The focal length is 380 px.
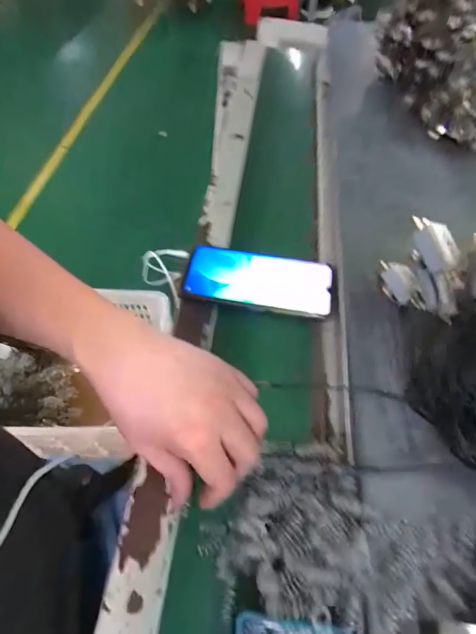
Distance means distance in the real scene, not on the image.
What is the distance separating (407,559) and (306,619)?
0.073m

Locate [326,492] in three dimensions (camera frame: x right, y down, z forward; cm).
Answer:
(6.4, 12.7, 27.2)

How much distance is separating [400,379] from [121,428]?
0.735ft

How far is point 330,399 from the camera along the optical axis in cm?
31.6

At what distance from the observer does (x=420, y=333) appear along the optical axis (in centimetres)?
32.5

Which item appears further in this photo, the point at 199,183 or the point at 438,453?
the point at 199,183

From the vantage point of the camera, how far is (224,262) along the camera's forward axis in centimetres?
42.4

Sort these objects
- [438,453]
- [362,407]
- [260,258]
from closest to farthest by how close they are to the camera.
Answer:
1. [438,453]
2. [362,407]
3. [260,258]

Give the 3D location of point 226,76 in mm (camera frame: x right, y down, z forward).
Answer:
(-22, -447, 699)

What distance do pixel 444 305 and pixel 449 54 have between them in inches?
17.71

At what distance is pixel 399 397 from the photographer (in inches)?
12.18

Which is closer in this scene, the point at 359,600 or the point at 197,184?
the point at 359,600

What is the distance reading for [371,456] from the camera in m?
0.280

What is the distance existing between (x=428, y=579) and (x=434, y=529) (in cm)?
3.0

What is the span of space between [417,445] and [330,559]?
0.342ft

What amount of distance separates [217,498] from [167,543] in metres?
0.060

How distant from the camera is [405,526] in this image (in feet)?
0.817

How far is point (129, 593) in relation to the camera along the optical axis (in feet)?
0.844

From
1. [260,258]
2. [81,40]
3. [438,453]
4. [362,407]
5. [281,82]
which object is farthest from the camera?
[81,40]

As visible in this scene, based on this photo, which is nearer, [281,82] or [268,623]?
[268,623]

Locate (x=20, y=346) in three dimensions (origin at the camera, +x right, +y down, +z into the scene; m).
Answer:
(-0.535, 0.073, 0.922)

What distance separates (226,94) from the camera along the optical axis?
27.48 inches

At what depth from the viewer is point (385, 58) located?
631mm
